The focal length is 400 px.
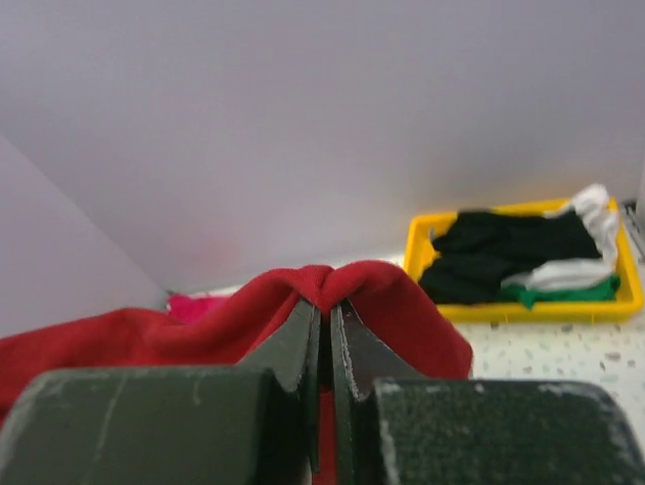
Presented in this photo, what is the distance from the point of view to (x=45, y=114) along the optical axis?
2.702 feet

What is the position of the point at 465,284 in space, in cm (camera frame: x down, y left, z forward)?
(6.7, -22.5, 62.7)

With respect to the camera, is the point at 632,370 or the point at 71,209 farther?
the point at 71,209

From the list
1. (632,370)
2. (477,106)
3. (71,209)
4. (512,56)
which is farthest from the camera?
(71,209)

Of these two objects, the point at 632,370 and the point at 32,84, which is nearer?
the point at 632,370

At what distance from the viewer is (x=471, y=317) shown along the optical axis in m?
0.700

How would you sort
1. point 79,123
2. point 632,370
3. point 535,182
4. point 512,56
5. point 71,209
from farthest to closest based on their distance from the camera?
point 71,209 > point 79,123 > point 535,182 > point 512,56 > point 632,370

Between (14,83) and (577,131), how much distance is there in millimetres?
1047

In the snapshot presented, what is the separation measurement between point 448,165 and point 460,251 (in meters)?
0.171

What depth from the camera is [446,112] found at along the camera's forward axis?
0.697m

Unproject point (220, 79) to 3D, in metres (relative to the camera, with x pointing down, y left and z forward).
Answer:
(-0.288, 0.181, 0.717)

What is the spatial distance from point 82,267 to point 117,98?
44.0 cm

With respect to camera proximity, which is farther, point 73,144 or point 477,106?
point 73,144

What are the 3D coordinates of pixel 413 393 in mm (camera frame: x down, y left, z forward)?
(12, -7, 32)

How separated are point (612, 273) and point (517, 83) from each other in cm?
34.0

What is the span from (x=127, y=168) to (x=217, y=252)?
287mm

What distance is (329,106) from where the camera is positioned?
72.2cm

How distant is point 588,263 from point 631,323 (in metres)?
0.111

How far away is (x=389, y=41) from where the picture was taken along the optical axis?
0.632 meters

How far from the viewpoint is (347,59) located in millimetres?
662

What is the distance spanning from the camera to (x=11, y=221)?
0.857 m

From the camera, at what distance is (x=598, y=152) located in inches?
27.75

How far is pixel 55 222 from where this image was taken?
94.4 cm
